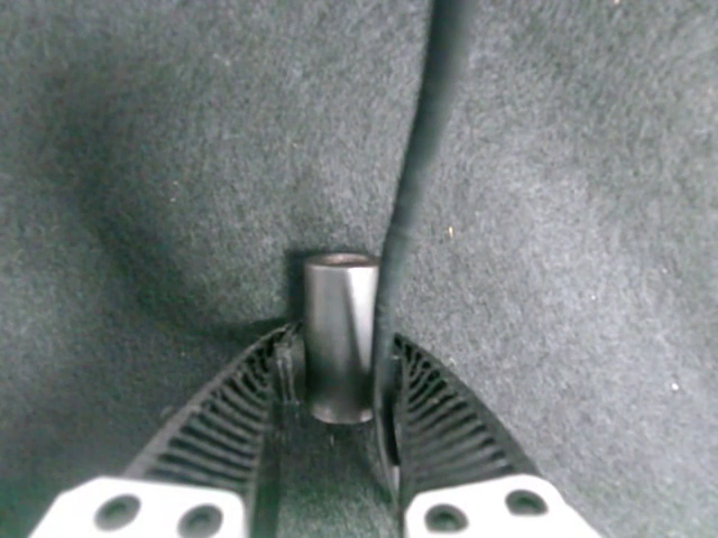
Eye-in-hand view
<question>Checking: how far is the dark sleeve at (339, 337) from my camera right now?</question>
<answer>Roughly 5 in from the viewpoint.</answer>
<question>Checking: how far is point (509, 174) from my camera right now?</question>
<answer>Roughly 6 in from the viewpoint.</answer>
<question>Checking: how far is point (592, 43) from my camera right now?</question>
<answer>Roughly 6 in from the viewpoint.</answer>
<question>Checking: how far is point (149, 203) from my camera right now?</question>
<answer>Roughly 6 in from the viewpoint.</answer>
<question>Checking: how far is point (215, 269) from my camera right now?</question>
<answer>Roughly 6 in from the viewpoint.</answer>
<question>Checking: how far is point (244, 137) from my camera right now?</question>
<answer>Roughly 5 in from the viewpoint.</answer>
